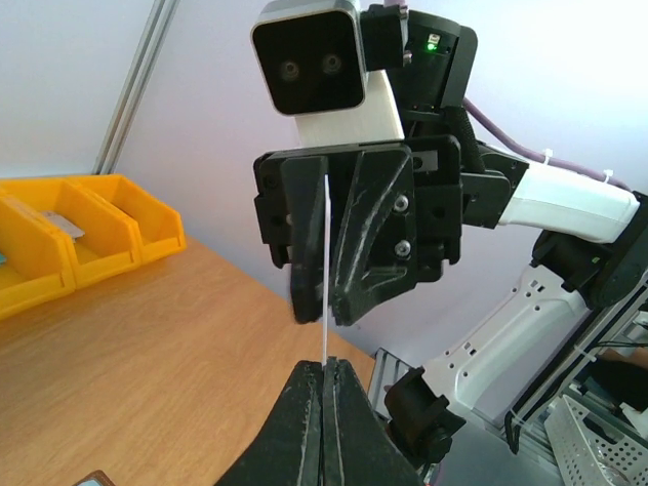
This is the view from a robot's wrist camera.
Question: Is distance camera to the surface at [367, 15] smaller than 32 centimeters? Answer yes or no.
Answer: yes

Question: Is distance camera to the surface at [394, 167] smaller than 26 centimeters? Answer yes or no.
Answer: yes

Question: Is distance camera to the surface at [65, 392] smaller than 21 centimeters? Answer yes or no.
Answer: no

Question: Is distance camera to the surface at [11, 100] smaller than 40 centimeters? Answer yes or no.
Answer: no

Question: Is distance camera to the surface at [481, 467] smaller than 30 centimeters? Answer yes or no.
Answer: no

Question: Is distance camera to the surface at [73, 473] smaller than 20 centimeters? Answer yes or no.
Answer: no

